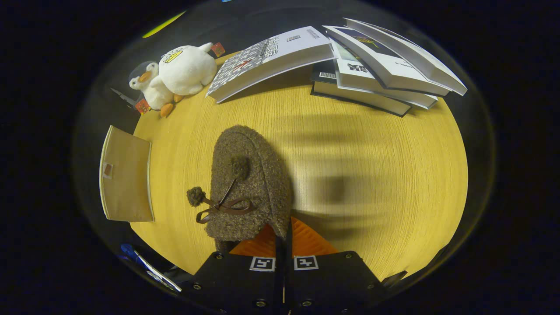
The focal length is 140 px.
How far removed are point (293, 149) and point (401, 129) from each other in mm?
170

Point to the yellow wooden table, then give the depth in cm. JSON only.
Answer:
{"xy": [376, 144], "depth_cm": 16.1}

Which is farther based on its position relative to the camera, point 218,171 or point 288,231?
point 218,171

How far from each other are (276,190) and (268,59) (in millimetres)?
197

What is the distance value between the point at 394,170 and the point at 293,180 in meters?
0.136

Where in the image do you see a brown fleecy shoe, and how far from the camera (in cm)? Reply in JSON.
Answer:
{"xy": [249, 183], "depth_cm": 12.7}

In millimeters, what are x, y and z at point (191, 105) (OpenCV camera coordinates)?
(-233, -167, 277)

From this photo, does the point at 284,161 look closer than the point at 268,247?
No

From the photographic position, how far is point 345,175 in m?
0.162

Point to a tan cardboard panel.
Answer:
(126, 175)

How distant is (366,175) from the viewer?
0.512ft

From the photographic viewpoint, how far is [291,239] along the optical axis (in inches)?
3.79

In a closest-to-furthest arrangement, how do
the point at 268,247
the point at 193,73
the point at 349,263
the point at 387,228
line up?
the point at 349,263
the point at 268,247
the point at 387,228
the point at 193,73

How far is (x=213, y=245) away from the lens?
17.8 cm

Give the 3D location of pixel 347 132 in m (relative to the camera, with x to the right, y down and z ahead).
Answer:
(0.084, -0.047, 0.175)

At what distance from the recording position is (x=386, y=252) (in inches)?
4.65

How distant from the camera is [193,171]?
220 millimetres

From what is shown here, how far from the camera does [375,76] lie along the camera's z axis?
0.110m

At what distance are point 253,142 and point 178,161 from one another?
212 millimetres

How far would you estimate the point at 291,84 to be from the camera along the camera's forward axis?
217mm
